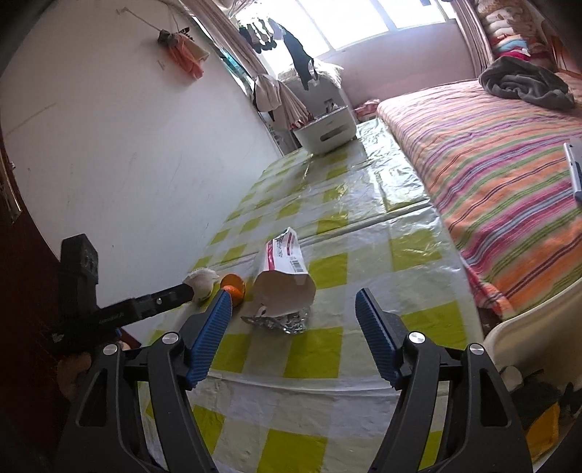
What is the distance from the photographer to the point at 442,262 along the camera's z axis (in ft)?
0.64

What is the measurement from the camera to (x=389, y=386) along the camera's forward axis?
0.13 m

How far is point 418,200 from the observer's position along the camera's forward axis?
291 mm

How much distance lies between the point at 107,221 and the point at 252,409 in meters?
0.67

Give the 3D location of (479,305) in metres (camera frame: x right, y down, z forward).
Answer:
(0.194, 0.069, 0.163)

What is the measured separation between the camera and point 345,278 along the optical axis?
255mm

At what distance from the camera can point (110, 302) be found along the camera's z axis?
0.47 metres

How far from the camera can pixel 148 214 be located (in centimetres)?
65.3

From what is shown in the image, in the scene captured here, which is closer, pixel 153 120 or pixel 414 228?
pixel 414 228

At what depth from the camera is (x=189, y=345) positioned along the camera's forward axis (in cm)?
7.3

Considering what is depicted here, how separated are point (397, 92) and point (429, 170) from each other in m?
2.29

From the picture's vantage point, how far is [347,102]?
1.84m

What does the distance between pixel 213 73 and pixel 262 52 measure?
762 mm

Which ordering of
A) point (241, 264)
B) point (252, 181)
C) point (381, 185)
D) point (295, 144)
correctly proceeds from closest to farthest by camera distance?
point (381, 185) < point (241, 264) < point (252, 181) < point (295, 144)

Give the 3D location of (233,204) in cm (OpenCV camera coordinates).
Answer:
(-28.6, -16.4, 105.3)

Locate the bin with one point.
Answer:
[527,338]

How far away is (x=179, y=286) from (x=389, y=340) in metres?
0.19

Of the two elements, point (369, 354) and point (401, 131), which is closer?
point (369, 354)
